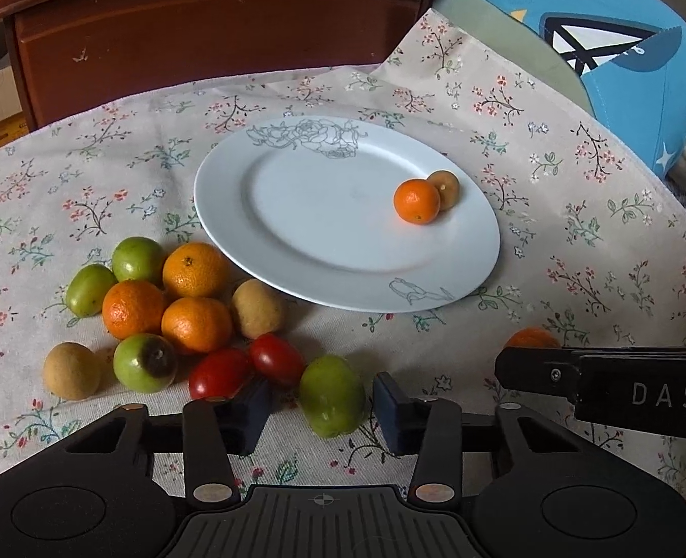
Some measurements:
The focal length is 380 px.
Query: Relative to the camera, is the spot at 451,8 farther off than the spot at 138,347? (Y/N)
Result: Y
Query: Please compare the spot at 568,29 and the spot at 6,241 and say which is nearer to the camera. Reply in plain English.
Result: Of the spot at 568,29 and the spot at 6,241, the camera is closer to the spot at 6,241.
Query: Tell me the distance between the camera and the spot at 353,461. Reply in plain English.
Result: Seen from the camera, the spot at 353,461 lies at a depth of 15.1 cm.
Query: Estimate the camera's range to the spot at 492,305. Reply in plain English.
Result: The estimated depth of the spot at 492,305 from the camera is 22.2 cm.
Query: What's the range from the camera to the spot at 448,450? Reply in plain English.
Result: The picture puts the spot at 448,450 at a depth of 7.5 cm.
